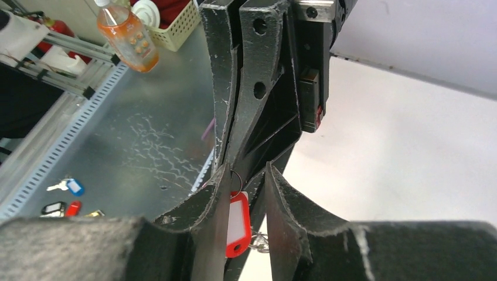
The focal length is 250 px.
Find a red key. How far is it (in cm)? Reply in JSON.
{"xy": [237, 221], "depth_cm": 16.2}
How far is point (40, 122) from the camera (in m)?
0.642
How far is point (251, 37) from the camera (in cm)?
12.7
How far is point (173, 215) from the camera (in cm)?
7.7
